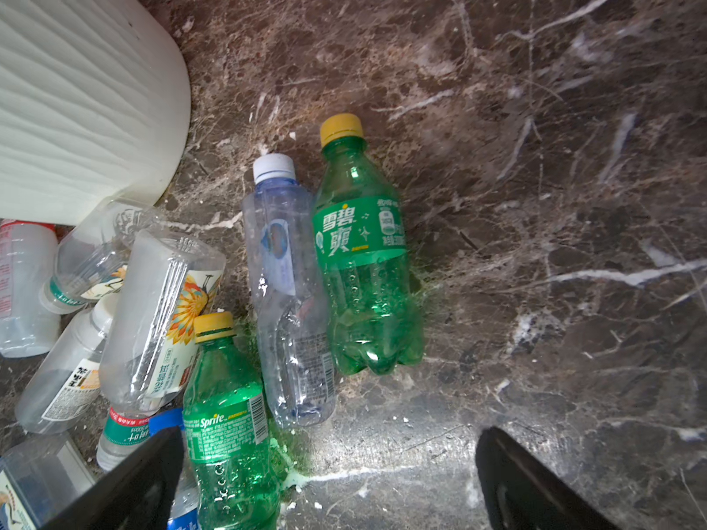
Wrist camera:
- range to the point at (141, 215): 10 in.
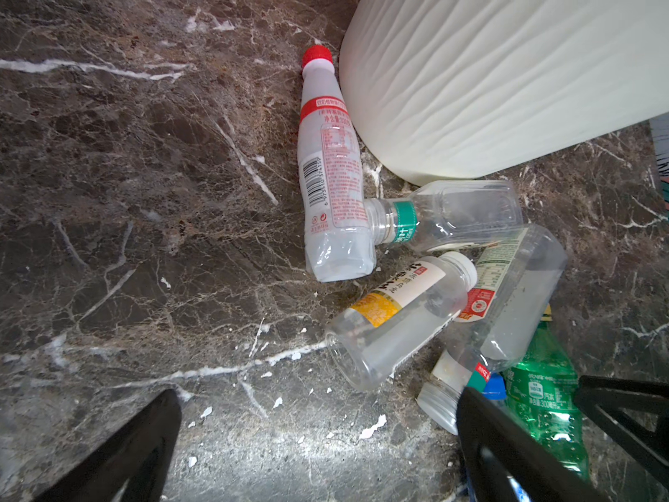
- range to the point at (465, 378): 10 in.
